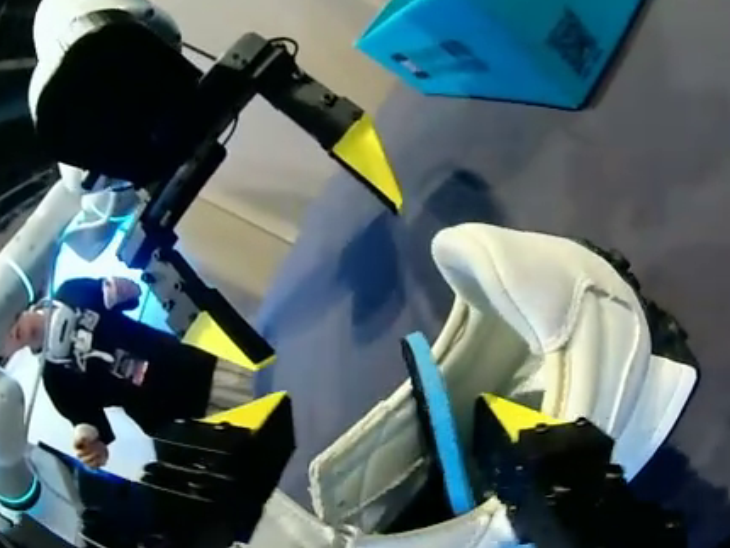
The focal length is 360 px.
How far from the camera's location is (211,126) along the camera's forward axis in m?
0.151

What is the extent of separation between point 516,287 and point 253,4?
1.688m

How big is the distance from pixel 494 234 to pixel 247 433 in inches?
3.33

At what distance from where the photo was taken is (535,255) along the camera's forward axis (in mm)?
88

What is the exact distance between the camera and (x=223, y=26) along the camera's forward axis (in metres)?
1.184

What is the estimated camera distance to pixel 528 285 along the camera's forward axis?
0.082 meters

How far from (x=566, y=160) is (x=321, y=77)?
1.461m

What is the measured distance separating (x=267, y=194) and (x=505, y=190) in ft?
5.665

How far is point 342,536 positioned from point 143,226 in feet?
0.548

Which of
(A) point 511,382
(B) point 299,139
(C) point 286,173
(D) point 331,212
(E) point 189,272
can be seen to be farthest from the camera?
(C) point 286,173

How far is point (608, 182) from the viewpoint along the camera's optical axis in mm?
182

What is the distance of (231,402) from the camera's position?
1071 millimetres

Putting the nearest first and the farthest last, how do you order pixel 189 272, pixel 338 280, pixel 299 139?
pixel 189 272 < pixel 338 280 < pixel 299 139

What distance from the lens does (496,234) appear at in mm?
90

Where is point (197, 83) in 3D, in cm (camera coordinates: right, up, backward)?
(-8.0, 8.8, -13.8)

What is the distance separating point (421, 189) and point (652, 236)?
0.279 meters

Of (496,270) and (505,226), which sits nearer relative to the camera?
(496,270)

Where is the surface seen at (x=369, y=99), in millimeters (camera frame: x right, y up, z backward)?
(12, 791, -1484)

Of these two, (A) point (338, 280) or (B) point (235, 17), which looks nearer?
(A) point (338, 280)

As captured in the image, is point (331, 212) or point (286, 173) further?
point (286, 173)

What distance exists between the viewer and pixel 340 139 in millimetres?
130

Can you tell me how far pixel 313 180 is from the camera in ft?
5.804

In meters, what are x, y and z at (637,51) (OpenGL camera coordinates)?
(0.212, 0.175, -0.178)
